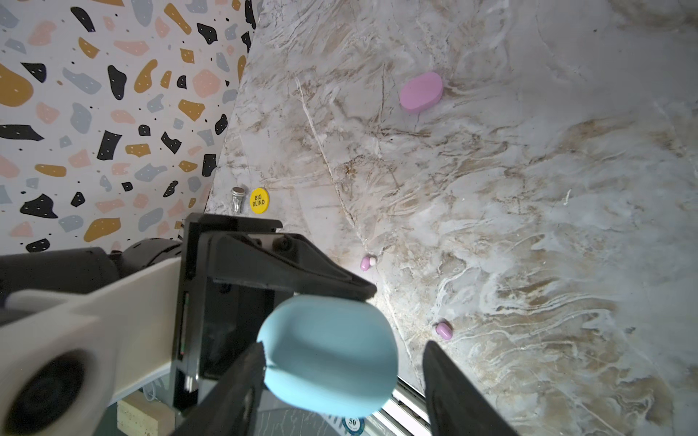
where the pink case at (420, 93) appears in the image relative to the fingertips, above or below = Above
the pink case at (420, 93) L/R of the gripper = Right
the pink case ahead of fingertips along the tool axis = 32.0cm
